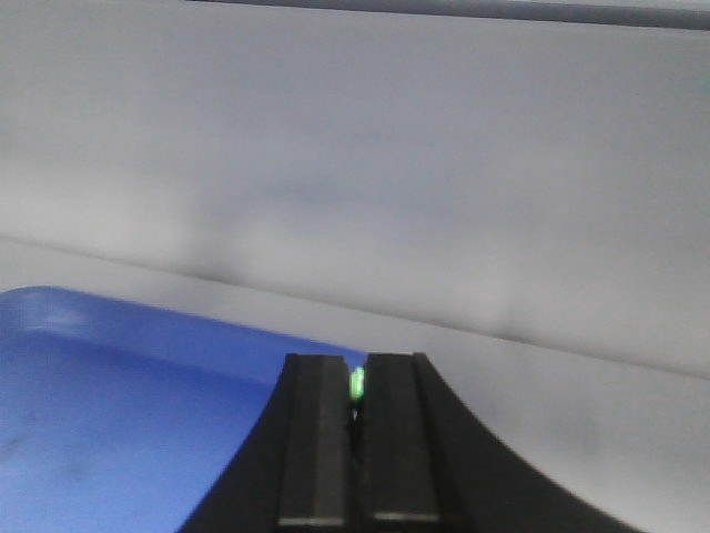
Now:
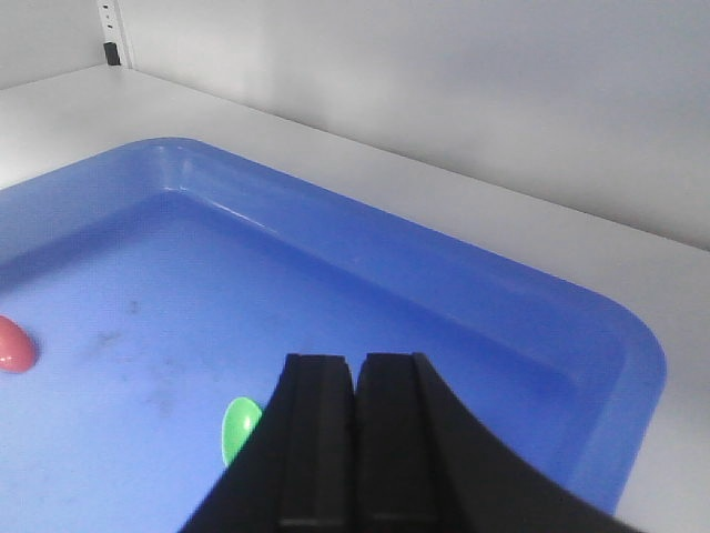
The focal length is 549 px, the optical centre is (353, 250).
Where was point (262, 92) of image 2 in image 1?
[96, 242]
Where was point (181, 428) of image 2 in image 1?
[98, 485]
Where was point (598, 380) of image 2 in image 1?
hidden
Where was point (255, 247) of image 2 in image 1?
[121, 363]
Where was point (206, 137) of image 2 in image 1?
[52, 284]
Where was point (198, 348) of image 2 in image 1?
[94, 436]
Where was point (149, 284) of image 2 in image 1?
[40, 402]
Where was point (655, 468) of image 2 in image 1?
hidden
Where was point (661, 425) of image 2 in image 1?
hidden
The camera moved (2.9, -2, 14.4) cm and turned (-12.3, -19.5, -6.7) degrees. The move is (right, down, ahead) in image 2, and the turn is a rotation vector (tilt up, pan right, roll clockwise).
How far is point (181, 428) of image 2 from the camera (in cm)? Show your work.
In image 1: (98, 485)
Lens distortion: small
With the camera's turn undone = (98, 485) rotated by (12.3, 19.5, 6.7) degrees = (294, 324)
Shift in x = 294 - 181 = 113 px
Pixels from centre = 294 - 353 = -59 px
Depth = (focal length · move right - pixels from centre · move ahead) / shift = (549 · 2.9 - (-59) · 14.4) / 113 = (1592.1 - (-849.6)) / 113 = 2441.7 / 113 = 21.6 cm
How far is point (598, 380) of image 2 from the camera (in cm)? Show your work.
In image 1: hidden, so can't triangulate
Depth ≈ 21.6 cm
